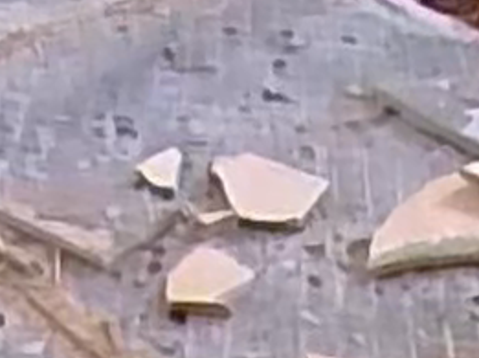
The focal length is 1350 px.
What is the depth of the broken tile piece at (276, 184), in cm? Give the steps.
Edges: (210, 166), (318, 202)
True span ≈ 7.9 cm
Apparent span = √((318 − 210)² + (202 − 166)²) = 114 px
Distance from the camera = focal length × true span / apparent span = 1350 × 7.9 / 114 = 93.6 cm
